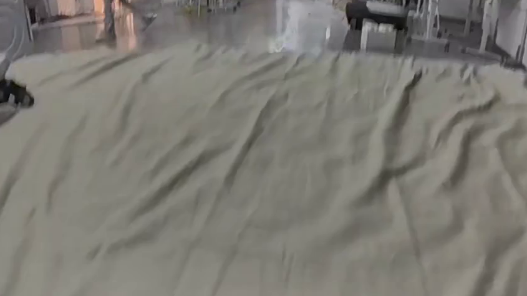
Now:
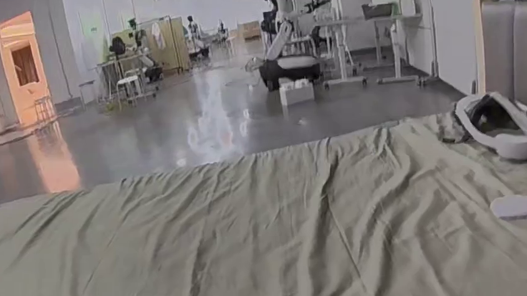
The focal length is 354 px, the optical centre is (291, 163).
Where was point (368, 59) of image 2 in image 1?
[455, 28]
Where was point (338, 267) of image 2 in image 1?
[413, 148]
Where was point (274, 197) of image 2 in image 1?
[353, 84]
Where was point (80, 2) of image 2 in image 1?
out of view
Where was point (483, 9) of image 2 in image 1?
out of view
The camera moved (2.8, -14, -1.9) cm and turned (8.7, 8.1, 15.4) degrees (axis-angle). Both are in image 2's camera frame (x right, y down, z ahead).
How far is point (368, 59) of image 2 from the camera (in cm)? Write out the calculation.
In image 1: (455, 28)
Lens distortion: too large to triangulate
Estimated depth ≈ 486.2 cm
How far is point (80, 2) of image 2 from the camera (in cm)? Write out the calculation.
In image 1: out of view, so can't triangulate
Estimated depth ≈ 590.7 cm
